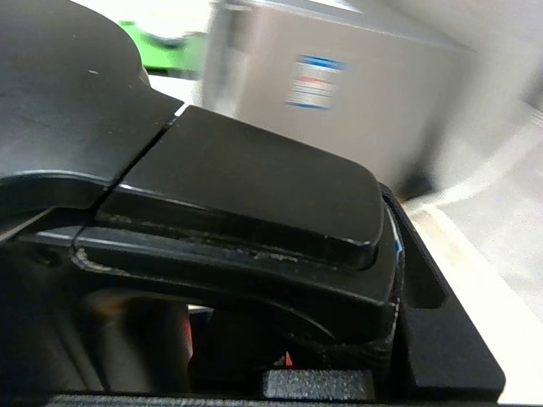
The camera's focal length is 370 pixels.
Could you estimate how far the spot at column 455, row 135 is from the camera?
[A] 10.8 in [B] 50.9 in [C] 110.5 in [D] 23.4 in

D

Any idea how far the spot at column 443, row 68 is from the spot at column 521, row 99?
[A] 11.3 in [B] 5.4 in

B

Please tell me the depth of the spot at column 477, row 61 as seen from the camera.
[A] 8.3 in [B] 21.8 in [C] 5.1 in [D] 13.4 in

B

Which is nearer in depth, the spot at column 443, row 68 or the spot at column 521, row 99?
[A] the spot at column 443, row 68 [B] the spot at column 521, row 99

B

Are the camera and the spot at column 363, row 75 separated by more than 33 in?
[A] Yes [B] No

B

Any idea how far the spot at column 468, row 199 is from the spot at column 455, row 135?
[A] 7.1 in [B] 11.5 in [C] 4.4 in [D] 18.5 in

C

Estimate how far from the lens the spot at column 341, row 96 is.
[A] 5.2 in [B] 10.4 in [C] 41.6 in [D] 20.8 in

D

what is distance of the spot at column 468, row 199 to the camera
[A] 34.6 in [B] 22.2 in

B

